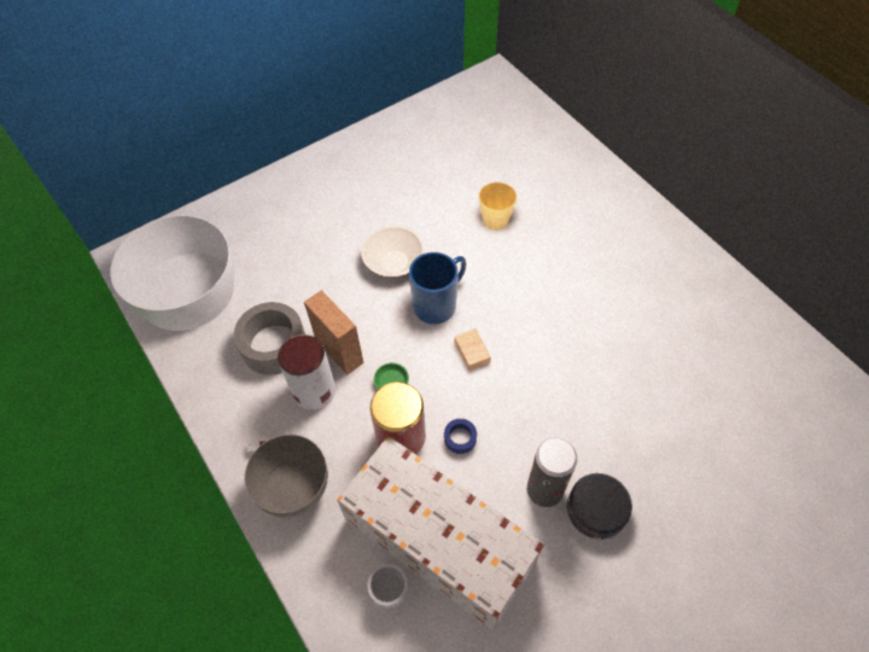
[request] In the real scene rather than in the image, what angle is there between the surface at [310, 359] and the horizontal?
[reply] 1 degree.
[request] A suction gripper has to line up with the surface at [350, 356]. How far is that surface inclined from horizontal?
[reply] 90 degrees.
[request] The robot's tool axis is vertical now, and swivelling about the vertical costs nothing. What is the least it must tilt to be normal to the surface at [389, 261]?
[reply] 1 degree.
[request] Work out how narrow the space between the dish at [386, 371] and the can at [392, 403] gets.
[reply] 1 inch.
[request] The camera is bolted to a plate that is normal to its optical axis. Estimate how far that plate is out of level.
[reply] 31 degrees.
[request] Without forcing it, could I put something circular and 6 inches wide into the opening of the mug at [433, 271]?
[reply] No.
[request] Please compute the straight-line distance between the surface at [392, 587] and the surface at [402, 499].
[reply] 5 inches.
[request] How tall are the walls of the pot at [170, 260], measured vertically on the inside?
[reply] 3 inches.
